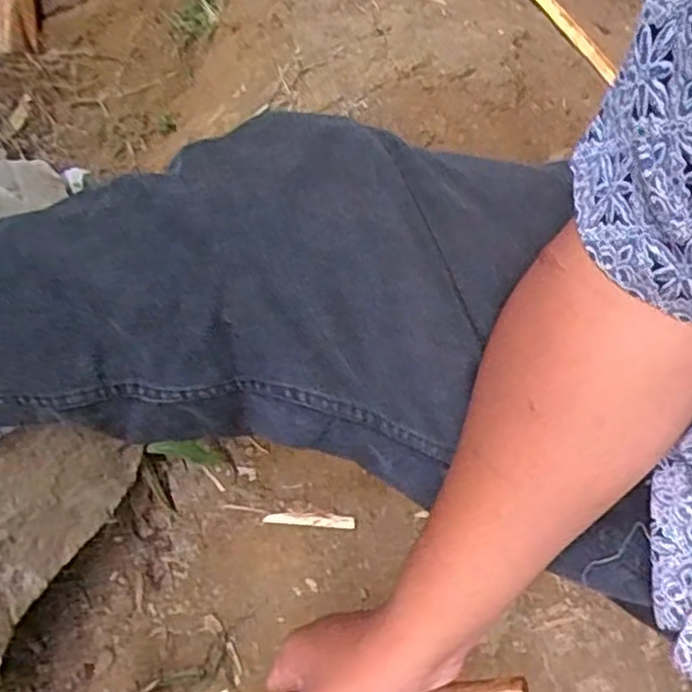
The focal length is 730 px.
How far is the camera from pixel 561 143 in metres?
0.734

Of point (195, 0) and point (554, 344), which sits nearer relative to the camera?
point (554, 344)

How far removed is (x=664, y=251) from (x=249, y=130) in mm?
237

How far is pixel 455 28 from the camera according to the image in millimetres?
766

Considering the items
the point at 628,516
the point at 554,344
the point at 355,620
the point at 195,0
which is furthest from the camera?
the point at 195,0

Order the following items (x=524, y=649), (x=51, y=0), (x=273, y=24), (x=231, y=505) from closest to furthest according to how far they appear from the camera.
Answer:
1. (x=524, y=649)
2. (x=231, y=505)
3. (x=273, y=24)
4. (x=51, y=0)

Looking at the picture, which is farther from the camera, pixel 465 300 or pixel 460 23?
pixel 460 23

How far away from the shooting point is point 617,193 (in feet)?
0.950

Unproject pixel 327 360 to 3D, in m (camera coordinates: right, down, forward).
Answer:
(-0.009, 0.008, 0.398)

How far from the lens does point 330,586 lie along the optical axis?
0.583m

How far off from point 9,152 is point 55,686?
1.823 feet

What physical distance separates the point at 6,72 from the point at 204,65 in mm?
253

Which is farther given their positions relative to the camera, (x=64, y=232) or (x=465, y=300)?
(x=64, y=232)

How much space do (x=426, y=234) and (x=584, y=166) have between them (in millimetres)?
89

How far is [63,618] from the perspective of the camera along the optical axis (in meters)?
0.591

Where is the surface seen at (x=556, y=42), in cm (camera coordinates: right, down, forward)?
(24.4, -35.0, 81.5)

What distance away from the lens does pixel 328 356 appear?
397mm

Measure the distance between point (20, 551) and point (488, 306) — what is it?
357 mm

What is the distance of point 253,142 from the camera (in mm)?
403

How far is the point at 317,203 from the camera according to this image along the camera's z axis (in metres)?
0.385

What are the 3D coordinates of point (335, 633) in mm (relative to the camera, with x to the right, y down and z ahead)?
(-5, 165, 422)

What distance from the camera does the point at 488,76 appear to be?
2.381 ft

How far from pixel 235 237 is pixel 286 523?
1.002 ft
